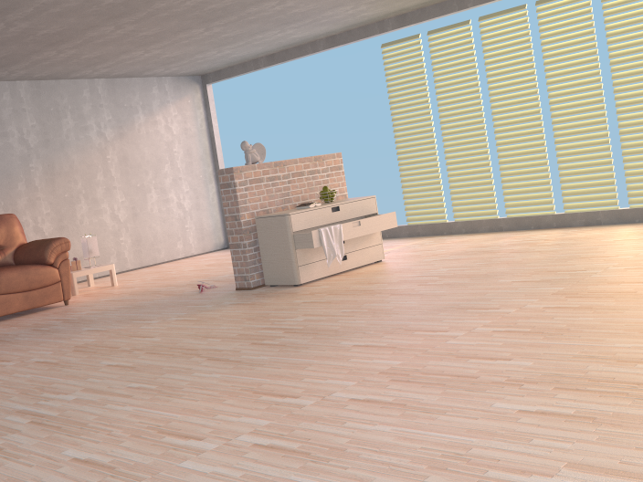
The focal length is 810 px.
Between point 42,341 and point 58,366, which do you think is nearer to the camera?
point 58,366

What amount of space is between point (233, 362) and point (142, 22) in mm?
4051

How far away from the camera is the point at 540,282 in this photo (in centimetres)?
526

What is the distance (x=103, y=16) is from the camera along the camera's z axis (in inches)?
263

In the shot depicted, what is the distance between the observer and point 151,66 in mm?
9712

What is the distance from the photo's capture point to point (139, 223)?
34.1 feet

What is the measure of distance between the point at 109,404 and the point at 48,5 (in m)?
3.58

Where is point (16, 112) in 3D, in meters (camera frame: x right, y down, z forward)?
(-3.53, -1.49, 9.24)

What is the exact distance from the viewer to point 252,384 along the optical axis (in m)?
3.75

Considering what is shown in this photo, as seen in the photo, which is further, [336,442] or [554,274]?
[554,274]

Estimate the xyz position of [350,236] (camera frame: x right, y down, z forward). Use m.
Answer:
(0.24, -0.04, 6.84)

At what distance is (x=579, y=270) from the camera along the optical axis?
18.0 ft

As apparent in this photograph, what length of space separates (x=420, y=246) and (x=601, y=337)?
4.52m

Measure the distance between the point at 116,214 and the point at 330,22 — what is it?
369cm

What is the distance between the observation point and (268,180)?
279 inches

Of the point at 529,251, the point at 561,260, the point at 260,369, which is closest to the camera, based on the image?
the point at 260,369

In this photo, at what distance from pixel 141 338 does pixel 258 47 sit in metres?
5.18

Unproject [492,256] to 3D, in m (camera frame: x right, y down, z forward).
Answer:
(1.42, 0.12, 6.78)

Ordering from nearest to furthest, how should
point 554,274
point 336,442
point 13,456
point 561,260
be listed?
point 336,442, point 13,456, point 554,274, point 561,260

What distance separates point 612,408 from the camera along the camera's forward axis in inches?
109

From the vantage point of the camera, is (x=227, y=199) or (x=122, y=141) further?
(x=122, y=141)

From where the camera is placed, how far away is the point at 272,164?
23.4 ft

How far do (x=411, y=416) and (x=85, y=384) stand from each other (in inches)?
79.7
